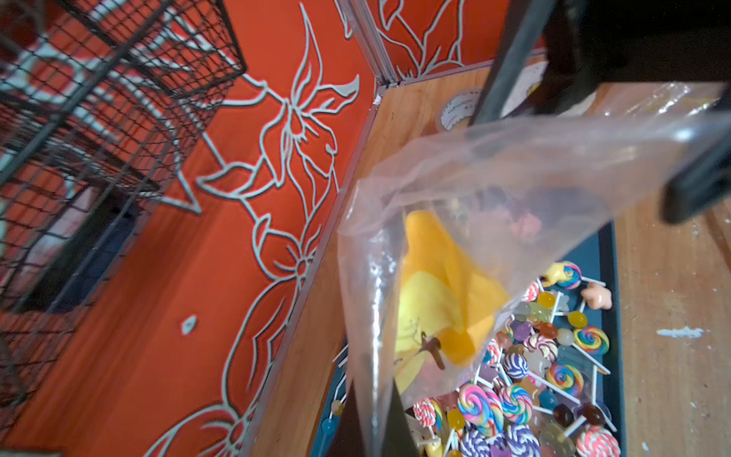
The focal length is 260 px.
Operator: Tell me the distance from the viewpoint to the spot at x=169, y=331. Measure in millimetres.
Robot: 295 mm.
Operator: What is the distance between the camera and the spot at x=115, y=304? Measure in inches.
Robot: 10.0 in.
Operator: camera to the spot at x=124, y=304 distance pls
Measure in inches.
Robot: 10.2 in.
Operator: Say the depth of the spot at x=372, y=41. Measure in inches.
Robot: 22.2 in.
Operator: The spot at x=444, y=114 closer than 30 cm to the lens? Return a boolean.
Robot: False
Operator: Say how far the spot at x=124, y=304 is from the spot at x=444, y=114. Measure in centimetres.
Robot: 45.8 cm.
